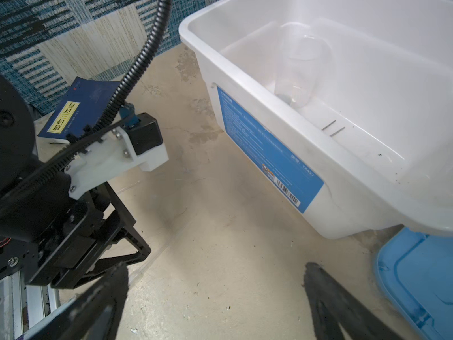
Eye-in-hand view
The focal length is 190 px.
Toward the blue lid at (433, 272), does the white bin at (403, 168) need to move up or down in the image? Down.
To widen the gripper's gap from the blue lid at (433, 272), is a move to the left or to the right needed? Left.
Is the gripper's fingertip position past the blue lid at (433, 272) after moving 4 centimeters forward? No.
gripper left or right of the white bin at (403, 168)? Left.
